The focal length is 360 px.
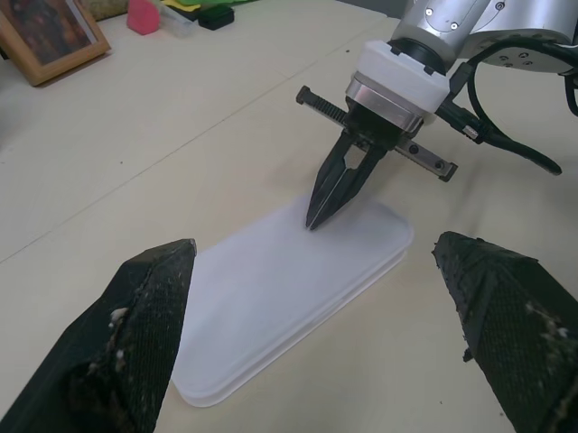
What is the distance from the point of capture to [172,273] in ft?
0.270

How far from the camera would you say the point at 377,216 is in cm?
30.6

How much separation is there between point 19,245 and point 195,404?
20.2 cm

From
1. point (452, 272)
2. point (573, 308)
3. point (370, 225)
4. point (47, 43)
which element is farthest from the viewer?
point (47, 43)

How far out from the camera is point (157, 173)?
1.129 ft

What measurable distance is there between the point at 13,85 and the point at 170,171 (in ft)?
0.982

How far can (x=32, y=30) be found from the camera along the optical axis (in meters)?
0.438

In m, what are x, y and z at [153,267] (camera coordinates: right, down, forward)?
(-0.028, 0.010, 0.074)

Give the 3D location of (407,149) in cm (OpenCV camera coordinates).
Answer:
(8.3, -4.8, 24.7)

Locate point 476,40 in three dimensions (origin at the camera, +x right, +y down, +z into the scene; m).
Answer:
(0.119, -0.114, 0.223)

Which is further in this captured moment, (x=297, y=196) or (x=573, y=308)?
(x=297, y=196)

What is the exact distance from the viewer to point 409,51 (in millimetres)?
219

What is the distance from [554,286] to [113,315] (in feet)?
0.268

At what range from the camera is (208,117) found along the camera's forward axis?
1.329ft

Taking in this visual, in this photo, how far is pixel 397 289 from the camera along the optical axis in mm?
264

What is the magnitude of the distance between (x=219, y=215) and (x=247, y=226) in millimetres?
28

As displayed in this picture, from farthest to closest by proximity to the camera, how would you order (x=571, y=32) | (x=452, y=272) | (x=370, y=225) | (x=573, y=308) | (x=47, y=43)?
(x=47, y=43), (x=370, y=225), (x=571, y=32), (x=452, y=272), (x=573, y=308)

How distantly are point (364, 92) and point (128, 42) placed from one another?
1.573 feet

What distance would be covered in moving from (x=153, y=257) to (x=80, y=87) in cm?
48.3

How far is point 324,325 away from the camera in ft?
0.801

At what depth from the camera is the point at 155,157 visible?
14.16 inches

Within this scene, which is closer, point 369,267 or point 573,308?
point 573,308

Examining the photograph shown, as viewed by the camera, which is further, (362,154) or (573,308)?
(362,154)
